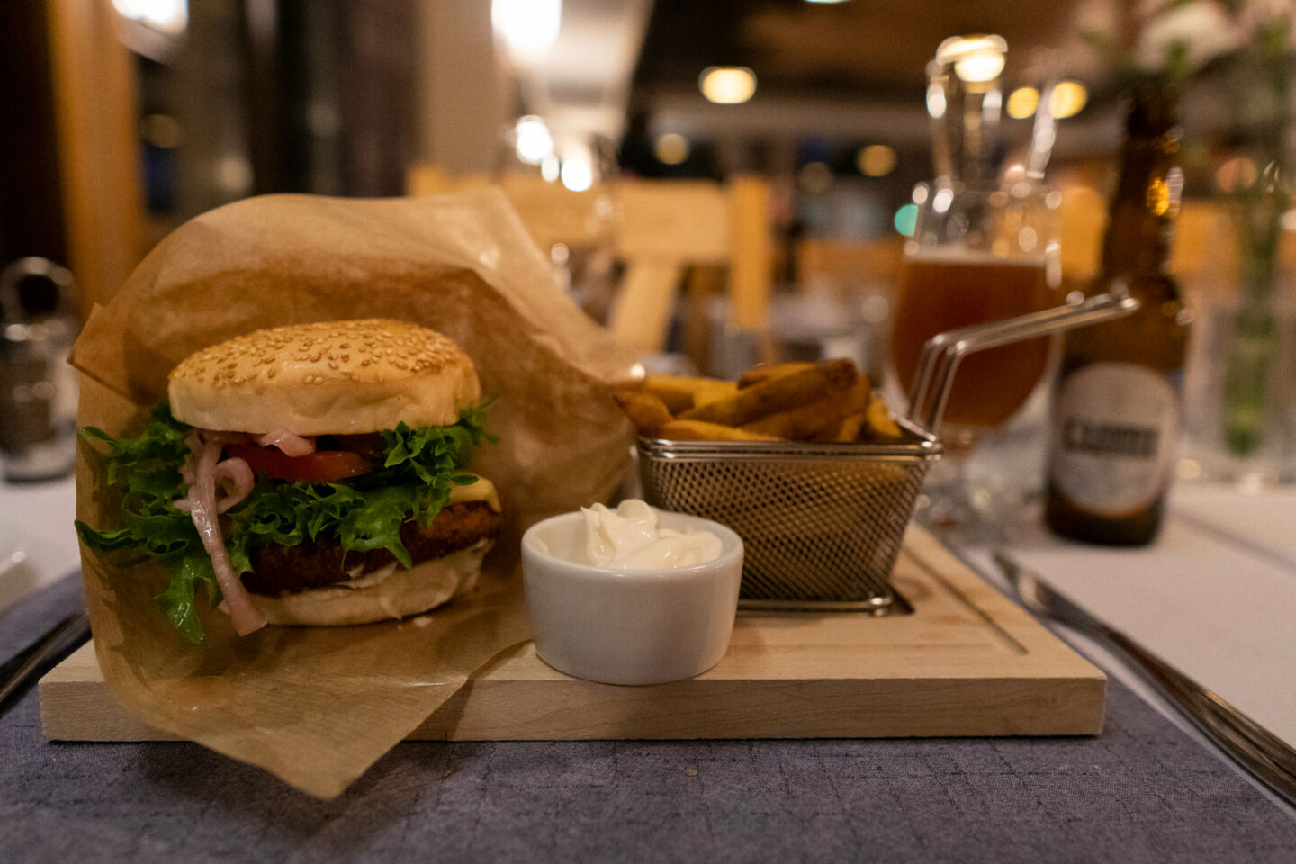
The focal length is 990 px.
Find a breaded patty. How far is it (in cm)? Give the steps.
Pixel: (338, 563)
Edge pixels: (243, 580), (502, 519)
Apparent size = √((502 − 243)² + (580 − 519)²) = 266 px
True size ≈ 9.5 cm
Depth = focal length × true size / apparent size = 990 × 9.5 / 266 = 35.4 cm
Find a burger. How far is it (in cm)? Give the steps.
Pixel: (306, 478)
Edge pixels: (76, 525), (485, 436)
Apparent size = √((485 − 76)² + (525 − 436)²) = 419 px
True size ≈ 15.0 cm
Depth = focal length × true size / apparent size = 990 × 15.0 / 419 = 35.4 cm
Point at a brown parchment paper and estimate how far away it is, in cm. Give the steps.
Pixel: (342, 279)
Edge pixels: (229, 751), (451, 196)
Apparent size = √((451 − 229)² + (751 − 196)²) = 598 px
True size ≈ 23.5 cm
Depth = focal length × true size / apparent size = 990 × 23.5 / 598 = 38.9 cm
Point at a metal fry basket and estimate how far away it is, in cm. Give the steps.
Pixel: (832, 489)
Edge pixels: (742, 539), (1136, 302)
Apparent size = √((1136 − 742)² + (539 − 302)²) = 460 px
True size ≈ 16.9 cm
Depth = focal length × true size / apparent size = 990 × 16.9 / 460 = 36.4 cm
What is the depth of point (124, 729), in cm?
29.7
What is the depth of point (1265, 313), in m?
0.568
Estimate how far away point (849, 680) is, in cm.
31.3
